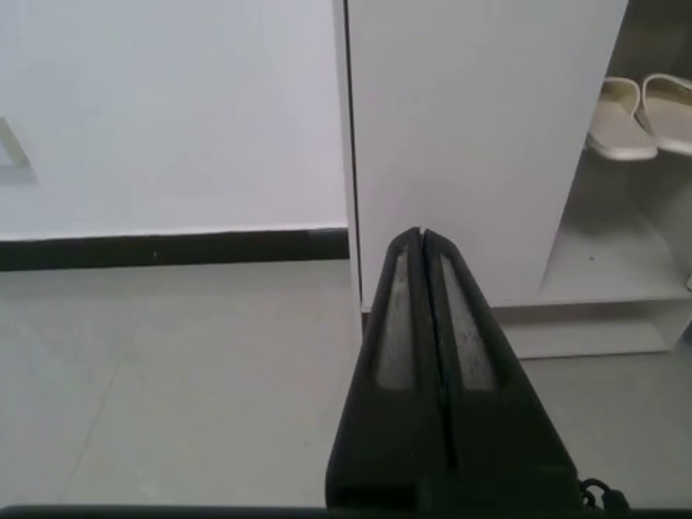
Okay, the spot at (30,488) versus the spot at (665,78): which one's closer to the camera?
Answer: spot at (665,78)
Is distance camera to the spot at (32,379) smaller than 300 millimetres?
Answer: No
When you look at this picture and think about how far things are from the camera, which would you say is nearer, the spot at (587,359) or the spot at (679,459)?
Answer: spot at (679,459)
What is the direct line distance between the spot at (32,379) and the floor near (140,389)? Report lengths in mm.
Answer: 145
